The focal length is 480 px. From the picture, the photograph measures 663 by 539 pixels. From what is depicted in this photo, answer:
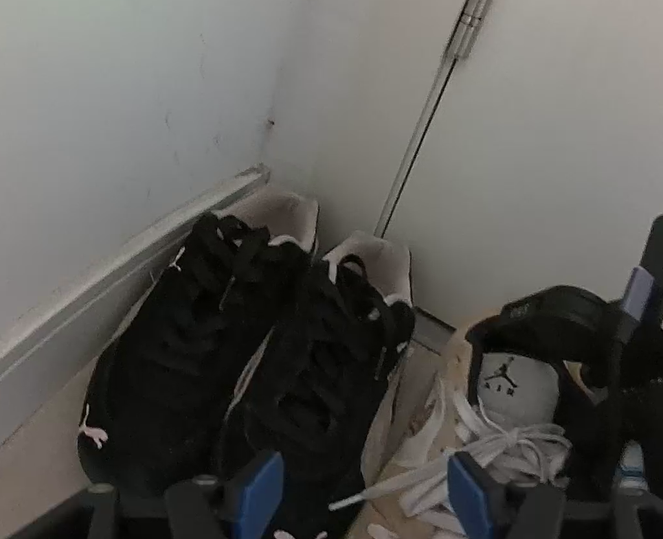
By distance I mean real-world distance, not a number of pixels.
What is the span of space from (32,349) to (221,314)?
4.28 inches

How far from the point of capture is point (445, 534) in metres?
0.202

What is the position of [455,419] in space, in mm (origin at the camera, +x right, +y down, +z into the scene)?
(63, 76, 232)

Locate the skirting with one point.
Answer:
(35, 346)

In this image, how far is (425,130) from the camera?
314 mm

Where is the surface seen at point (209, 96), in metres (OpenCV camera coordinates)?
(-0.078, -0.112, 0.286)

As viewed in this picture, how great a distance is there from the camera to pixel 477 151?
30.5cm

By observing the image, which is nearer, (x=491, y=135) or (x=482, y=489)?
(x=482, y=489)

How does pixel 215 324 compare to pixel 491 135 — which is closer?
pixel 215 324

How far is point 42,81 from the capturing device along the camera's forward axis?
0.167 m

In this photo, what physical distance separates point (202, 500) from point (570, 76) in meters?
0.292

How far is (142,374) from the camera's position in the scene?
0.233 meters

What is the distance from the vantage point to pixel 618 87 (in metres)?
0.242

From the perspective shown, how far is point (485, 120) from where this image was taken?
0.292m

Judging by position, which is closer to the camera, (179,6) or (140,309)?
(179,6)

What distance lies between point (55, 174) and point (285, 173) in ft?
0.658

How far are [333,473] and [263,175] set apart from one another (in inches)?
9.47

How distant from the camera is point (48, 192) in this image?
8.02 inches
